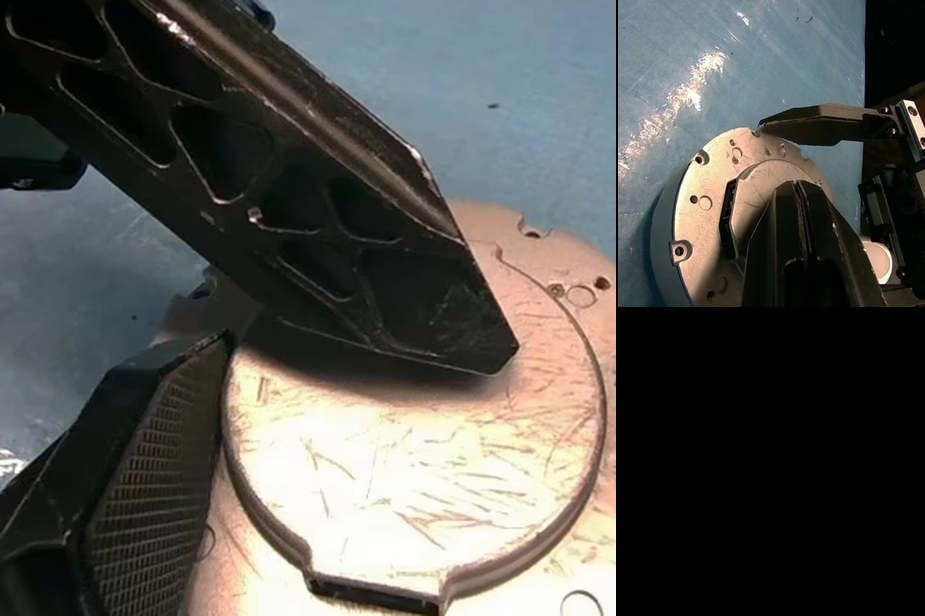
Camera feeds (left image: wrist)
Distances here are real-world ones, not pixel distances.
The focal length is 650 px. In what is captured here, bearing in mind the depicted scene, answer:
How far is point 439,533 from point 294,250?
0.132ft

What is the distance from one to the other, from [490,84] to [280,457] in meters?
0.171

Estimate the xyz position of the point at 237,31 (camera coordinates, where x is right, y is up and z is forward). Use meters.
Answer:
(-0.008, 0.033, 0.077)

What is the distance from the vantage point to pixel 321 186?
0.080 meters

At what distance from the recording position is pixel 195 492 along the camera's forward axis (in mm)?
86

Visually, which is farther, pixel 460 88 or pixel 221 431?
pixel 460 88

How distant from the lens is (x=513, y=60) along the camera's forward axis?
22.0 centimetres

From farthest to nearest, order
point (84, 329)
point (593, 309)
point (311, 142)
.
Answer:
point (84, 329), point (593, 309), point (311, 142)

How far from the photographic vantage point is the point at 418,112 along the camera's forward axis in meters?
0.206

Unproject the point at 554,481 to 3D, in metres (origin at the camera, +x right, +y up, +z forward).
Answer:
(0.032, -0.023, 0.082)

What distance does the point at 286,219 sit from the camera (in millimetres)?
84

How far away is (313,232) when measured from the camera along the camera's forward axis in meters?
0.084

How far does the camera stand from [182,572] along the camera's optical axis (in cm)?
8.2

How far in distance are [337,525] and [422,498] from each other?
0.011 m

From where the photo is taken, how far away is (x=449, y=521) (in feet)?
0.263

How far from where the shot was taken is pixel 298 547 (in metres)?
0.082

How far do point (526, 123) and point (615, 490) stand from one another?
146 millimetres

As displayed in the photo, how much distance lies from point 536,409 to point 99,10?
0.246ft

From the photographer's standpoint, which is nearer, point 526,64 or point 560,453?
point 560,453

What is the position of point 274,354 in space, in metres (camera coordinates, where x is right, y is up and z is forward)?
(-0.004, -0.007, 0.097)

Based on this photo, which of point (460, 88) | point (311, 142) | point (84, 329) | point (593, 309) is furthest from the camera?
point (460, 88)

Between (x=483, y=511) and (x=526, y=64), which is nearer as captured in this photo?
(x=483, y=511)
